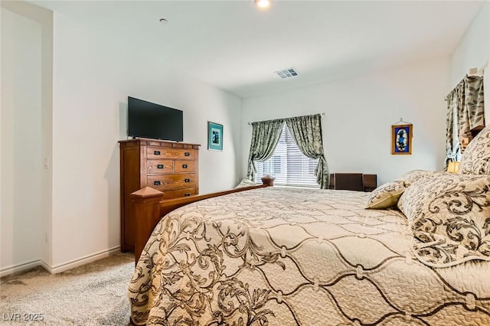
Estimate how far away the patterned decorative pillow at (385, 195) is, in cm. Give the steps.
Edges: (365, 207), (405, 187)
Physical span ≈ 28.9 cm
Span in the image = √((405 − 365)² + (207 − 187)²) = 45 px
Focal length ≈ 230 px
Depth = focal length × physical span ÷ span in the image = 230 × 28.9 ÷ 45 = 147.7 cm
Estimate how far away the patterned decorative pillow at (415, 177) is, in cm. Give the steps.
Edges: (395, 181), (442, 172)
Physical span ≈ 33.1 cm
Span in the image = √((442 − 395)² + (181 − 172)²) = 48 px
Depth = focal length × physical span ÷ span in the image = 230 × 33.1 ÷ 48 = 158.6 cm
